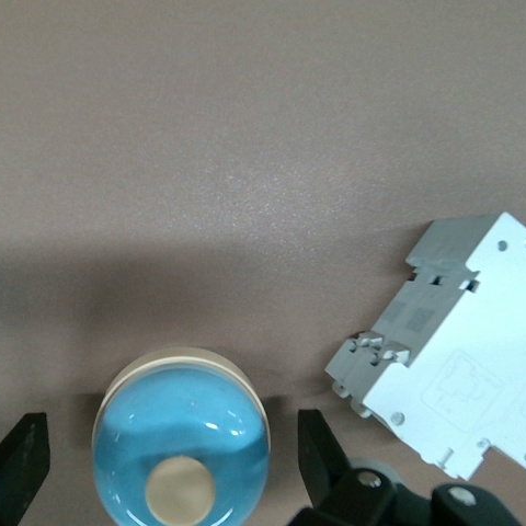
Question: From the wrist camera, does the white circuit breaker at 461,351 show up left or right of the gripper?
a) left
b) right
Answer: b

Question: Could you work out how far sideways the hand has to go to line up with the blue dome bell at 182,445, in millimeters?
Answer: right by 5 mm

